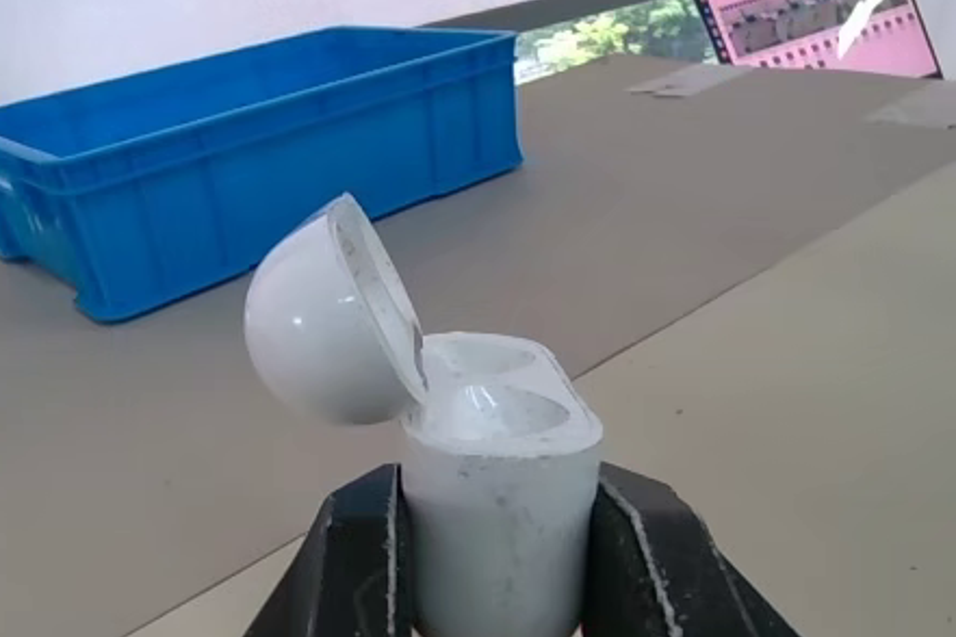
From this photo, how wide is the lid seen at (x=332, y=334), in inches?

0.7 in

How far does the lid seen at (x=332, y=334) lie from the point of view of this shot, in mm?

77 mm

